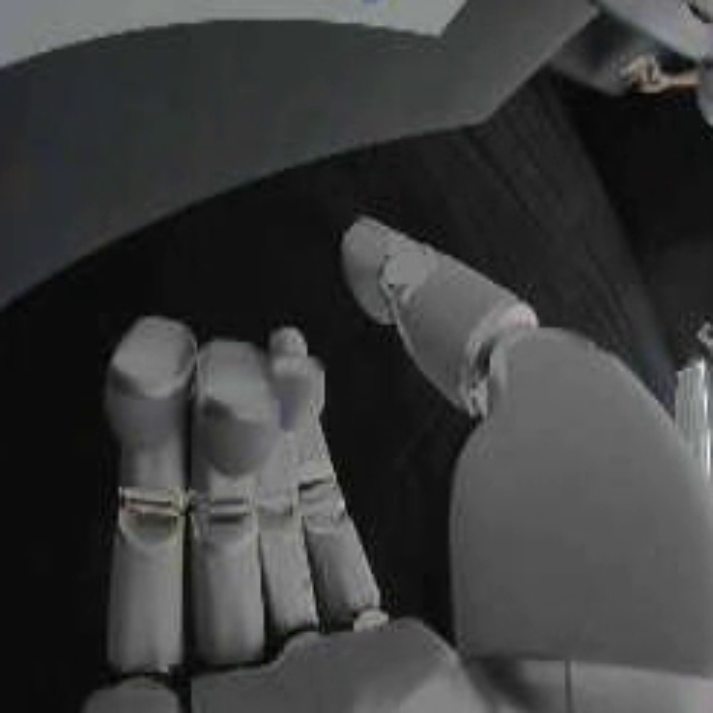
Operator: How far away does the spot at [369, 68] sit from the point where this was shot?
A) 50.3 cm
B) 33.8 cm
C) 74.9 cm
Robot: B)
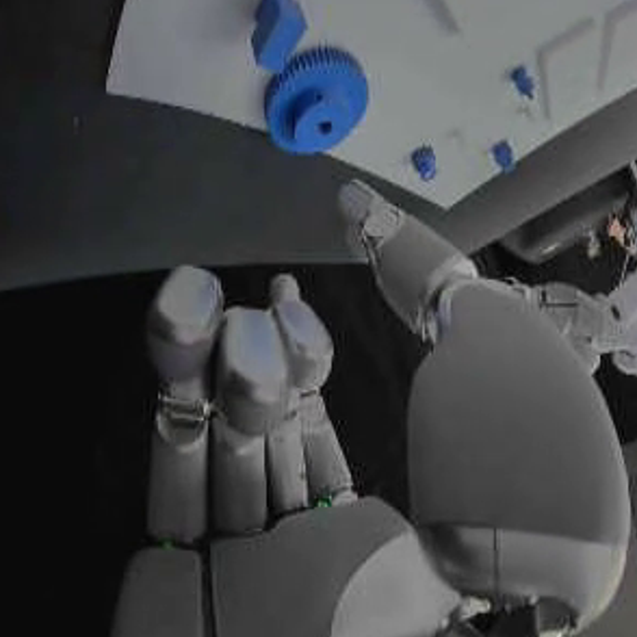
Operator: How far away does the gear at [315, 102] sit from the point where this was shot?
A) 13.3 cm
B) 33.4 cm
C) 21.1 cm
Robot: A)
